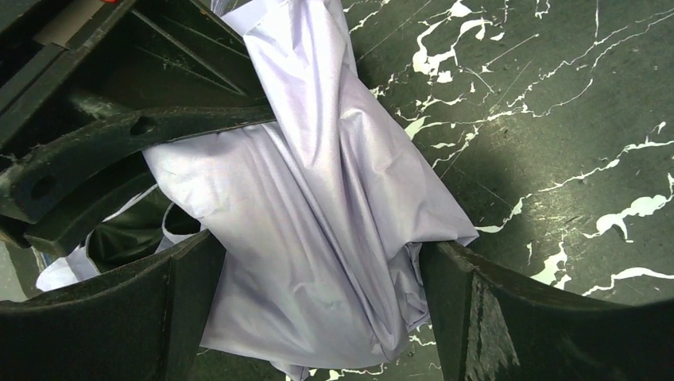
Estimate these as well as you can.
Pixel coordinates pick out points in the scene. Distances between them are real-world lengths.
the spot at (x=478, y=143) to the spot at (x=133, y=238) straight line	20.5 cm
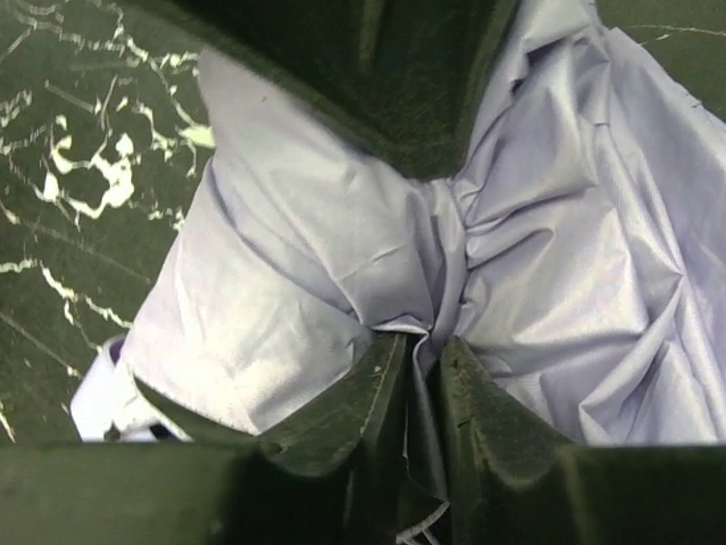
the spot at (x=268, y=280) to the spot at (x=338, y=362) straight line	2.4 cm
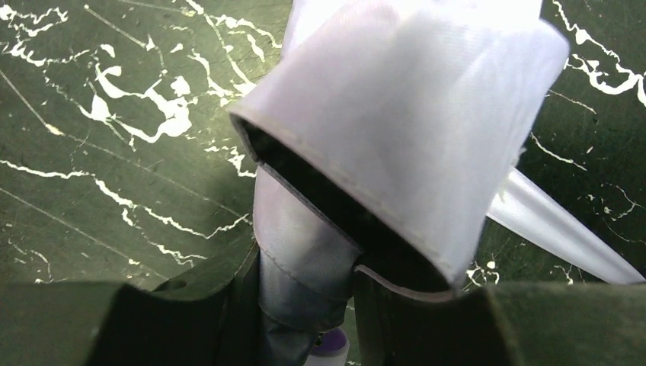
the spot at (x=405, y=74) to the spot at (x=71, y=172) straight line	13.7 cm
